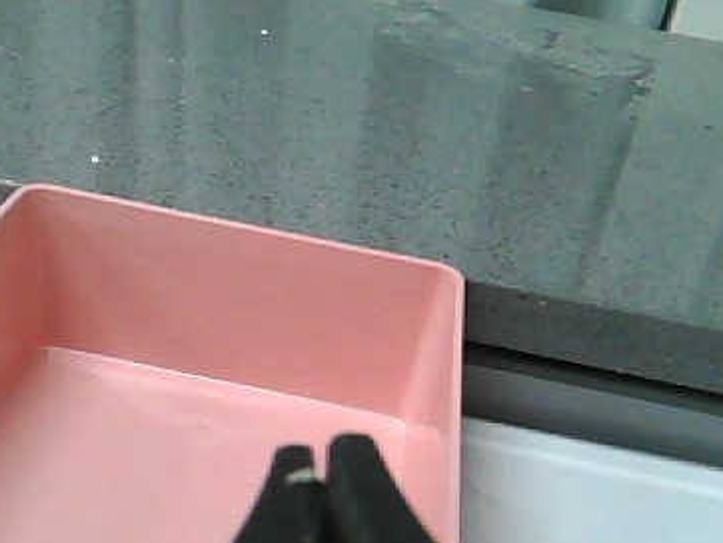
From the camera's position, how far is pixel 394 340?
0.541 metres

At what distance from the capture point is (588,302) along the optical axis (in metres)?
0.539

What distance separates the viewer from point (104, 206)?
1.683 ft

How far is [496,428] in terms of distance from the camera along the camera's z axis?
58.2 cm

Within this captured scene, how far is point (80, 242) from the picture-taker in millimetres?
525

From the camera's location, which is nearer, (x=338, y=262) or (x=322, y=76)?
(x=338, y=262)

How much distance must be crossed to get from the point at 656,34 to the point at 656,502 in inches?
27.00

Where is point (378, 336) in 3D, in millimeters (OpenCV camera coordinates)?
(9, 36, 541)

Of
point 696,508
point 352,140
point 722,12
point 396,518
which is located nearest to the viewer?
point 396,518

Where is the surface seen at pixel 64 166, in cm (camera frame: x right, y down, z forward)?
(-17.1, -6.0, 56.0)

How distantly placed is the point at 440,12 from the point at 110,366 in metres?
0.608

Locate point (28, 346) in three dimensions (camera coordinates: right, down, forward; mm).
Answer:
(-185, 42, 543)

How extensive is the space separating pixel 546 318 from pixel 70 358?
0.267m

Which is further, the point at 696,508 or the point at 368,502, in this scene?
the point at 696,508

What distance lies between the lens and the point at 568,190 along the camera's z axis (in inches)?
26.41

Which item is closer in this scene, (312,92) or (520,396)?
(520,396)

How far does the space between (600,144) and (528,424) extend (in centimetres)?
26.8

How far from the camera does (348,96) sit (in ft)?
2.467

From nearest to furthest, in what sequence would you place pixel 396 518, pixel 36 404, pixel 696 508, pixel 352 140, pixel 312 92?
pixel 396 518, pixel 36 404, pixel 696 508, pixel 352 140, pixel 312 92

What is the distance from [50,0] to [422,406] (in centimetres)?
51.8

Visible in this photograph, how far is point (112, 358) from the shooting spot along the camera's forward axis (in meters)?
0.560

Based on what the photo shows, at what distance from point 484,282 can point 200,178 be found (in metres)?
0.180

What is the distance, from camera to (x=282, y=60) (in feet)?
2.614
